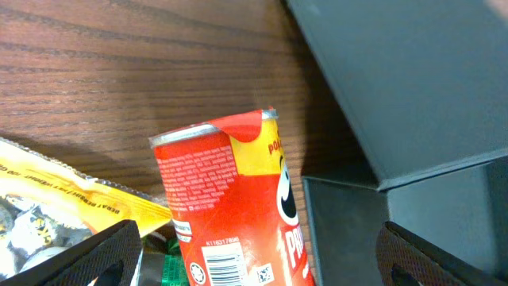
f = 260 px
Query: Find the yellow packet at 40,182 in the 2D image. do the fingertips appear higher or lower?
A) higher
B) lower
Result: B)
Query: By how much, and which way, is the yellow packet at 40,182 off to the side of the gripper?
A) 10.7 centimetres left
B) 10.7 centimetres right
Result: A)
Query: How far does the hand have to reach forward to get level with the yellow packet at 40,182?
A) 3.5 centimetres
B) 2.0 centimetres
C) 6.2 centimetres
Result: A)
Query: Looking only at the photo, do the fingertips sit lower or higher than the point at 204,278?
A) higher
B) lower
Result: A)
